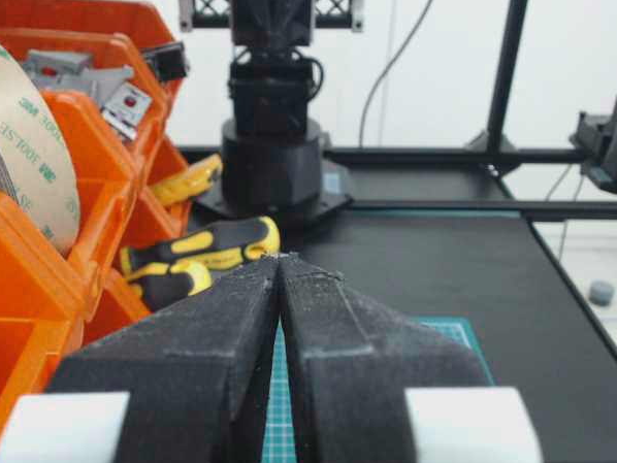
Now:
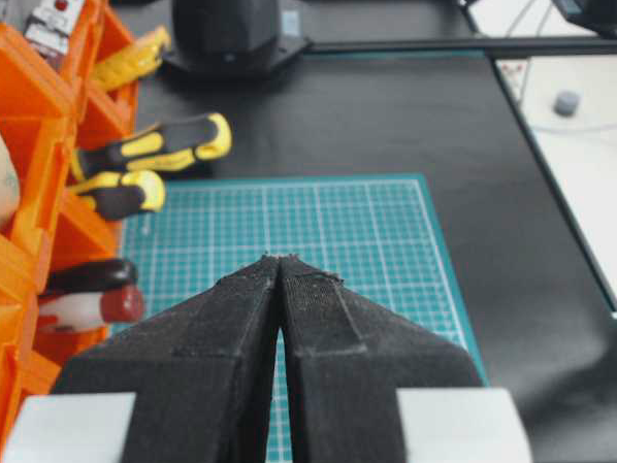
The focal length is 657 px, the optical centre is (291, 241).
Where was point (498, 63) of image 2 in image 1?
[535, 224]
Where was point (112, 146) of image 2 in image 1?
[162, 245]
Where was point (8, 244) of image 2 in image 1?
[64, 263]
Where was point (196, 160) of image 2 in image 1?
[244, 260]
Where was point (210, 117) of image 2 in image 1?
[261, 218]
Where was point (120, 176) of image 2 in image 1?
[169, 266]
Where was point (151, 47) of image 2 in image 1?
[204, 171]
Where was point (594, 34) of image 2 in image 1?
out of view
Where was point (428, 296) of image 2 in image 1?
hidden
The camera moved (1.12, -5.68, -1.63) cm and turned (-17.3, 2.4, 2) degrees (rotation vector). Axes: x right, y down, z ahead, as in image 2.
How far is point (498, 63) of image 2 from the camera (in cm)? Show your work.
In image 1: (535, 224)
Lens distortion: small
With the camera's turn undone = (535, 224) rotated by (17.3, -2.4, -2) degrees = (513, 11)
Disparity in y = 11 − 63 = -52 px
Pixels from centre = 11 − 241 = -230 px
Depth = (focal length × move down − pixels from centre × move ahead) / disparity = (657 × (-5.68) − (-230) × (-1.63)) / (-52) = (-3731.76 − 374.9) / (-52) = -4106.66 / (-52) = 79.0 cm
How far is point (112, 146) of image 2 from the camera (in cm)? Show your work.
In image 1: (162, 245)
Lens distortion: small
With the camera's turn undone = (162, 245) rotated by (17.3, -2.4, -2) degrees = (123, 45)
Disparity in y = 45 − 146 = -101 px
Pixels from centre = 45 − 241 = -196 px
Depth = (focal length × move down − pixels from centre × move ahead) / disparity = (657 × (-5.68) − (-196) × (-1.63)) / (-101) = (-3731.76 − 319.48) / (-101) = -4051.24 / (-101) = 40.1 cm
